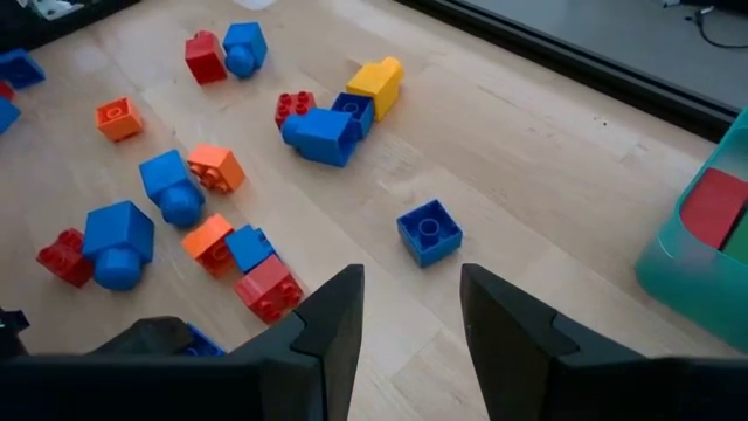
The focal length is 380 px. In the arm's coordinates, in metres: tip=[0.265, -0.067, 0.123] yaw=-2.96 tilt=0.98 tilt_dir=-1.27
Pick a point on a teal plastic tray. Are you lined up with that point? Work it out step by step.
Teal plastic tray: pixel (692, 276)
Spot straight below the gripper: (434, 377)
Error right in the image ≈ 0.137 m
Error up in the image ≈ 0.037 m
Image right, in the arm's axes = (cos(yaw), sin(yaw)) = (cos(-2.96), sin(-2.96)) = (-0.984, -0.181)
Image up, in the arm's axes = (-sin(yaw), cos(yaw)) = (0.181, -0.984)
Move = error right × image right + error up × image up = 0.137 × (-0.984, -0.181) + 0.037 × (0.181, -0.984) = (-0.128, -0.061) m
Goal = tip + move = (0.265, -0.067) + (-0.128, -0.061) = (0.137, -0.128) m
Distance to move = √((-0.128)² + (-0.061)²) = 0.142 m
Lined up (within 0.02 m)? 0.142 ≥ 0.02, so no
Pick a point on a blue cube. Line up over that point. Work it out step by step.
Blue cube: pixel (429, 229)
Spot straight below the gripper: (434, 377)
Error right in the image ≈ 0.005 m
Error up in the image ≈ 0.090 m
Image right, in the arm's axes = (cos(yaw), sin(yaw)) = (cos(-2.96), sin(-2.96)) = (-0.984, -0.181)
Image up, in the arm's axes = (-sin(yaw), cos(yaw)) = (0.181, -0.984)
Move = error right × image right + error up × image up = 0.005 × (-0.984, -0.181) + 0.090 × (0.181, -0.984) = (0.011, -0.089) m
Goal = tip + move = (0.265, -0.067) + (0.011, -0.089) = (0.276, -0.156) m
Distance to move = √(0.011² + (-0.089)²) = 0.090 m
Lined up before moving (within 0.02 m)? 0.090 ≥ 0.02, so no
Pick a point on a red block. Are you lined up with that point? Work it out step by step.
Red block: pixel (203, 53)
Spot straight below the gripper: (434, 377)
Error right in the image ≈ -0.204 m
Error up in the image ≈ 0.304 m
Image right, in the arm's axes = (cos(yaw), sin(yaw)) = (cos(-2.96), sin(-2.96)) = (-0.984, -0.181)
Image up, in the arm's axes = (-sin(yaw), cos(yaw)) = (0.181, -0.984)
Move = error right × image right + error up × image up = -0.204 × (-0.984, -0.181) + 0.304 × (0.181, -0.984) = (0.256, -0.262) m
Goal = tip + move = (0.265, -0.067) + (0.256, -0.262) = (0.521, -0.329) m
Distance to move = √(0.256² + (-0.262)²) = 0.366 m
Lined up (within 0.02 m)? 0.366 ≥ 0.02, so no
